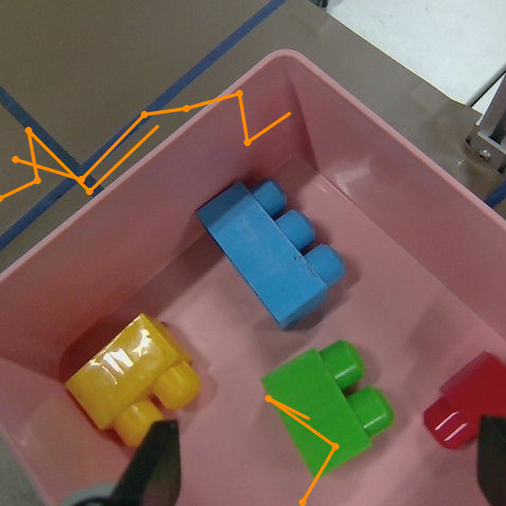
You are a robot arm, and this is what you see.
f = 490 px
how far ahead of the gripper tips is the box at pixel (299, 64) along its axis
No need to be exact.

5 inches.

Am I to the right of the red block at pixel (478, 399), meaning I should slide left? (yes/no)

No.

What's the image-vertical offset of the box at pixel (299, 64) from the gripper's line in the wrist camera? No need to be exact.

6 inches up.

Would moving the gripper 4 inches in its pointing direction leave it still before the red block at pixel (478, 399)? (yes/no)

Yes.

